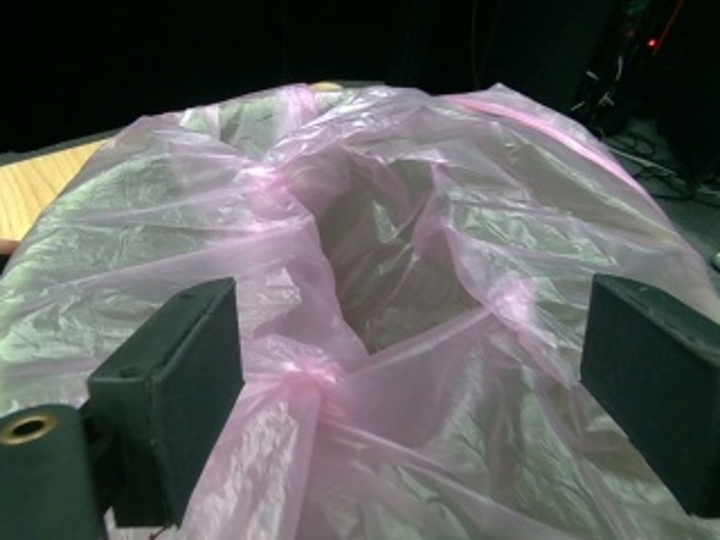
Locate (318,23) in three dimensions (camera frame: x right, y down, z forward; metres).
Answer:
(-0.114, -0.679, 1.346)

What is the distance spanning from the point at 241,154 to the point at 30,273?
72 millimetres

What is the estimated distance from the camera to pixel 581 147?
0.177m

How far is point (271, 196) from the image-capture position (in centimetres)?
16.3

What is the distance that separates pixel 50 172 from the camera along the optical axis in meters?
0.460

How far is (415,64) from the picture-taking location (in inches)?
57.75

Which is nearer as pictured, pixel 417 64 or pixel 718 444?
pixel 718 444

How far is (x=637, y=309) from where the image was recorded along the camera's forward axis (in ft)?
0.259

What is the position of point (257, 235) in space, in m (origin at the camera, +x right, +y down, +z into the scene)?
(-0.031, -0.011, 0.152)

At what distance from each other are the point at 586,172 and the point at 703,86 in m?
1.691

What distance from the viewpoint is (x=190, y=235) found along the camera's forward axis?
14.9 cm

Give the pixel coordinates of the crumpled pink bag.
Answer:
[381, 259]

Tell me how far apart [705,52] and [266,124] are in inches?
69.90

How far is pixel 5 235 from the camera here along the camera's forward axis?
40.7 cm

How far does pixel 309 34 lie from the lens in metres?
1.361

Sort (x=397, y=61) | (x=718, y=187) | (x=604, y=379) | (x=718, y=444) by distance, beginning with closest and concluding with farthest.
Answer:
(x=718, y=444), (x=604, y=379), (x=397, y=61), (x=718, y=187)

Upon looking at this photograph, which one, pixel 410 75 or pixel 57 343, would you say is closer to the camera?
pixel 57 343

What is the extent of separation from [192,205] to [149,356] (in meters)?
0.095
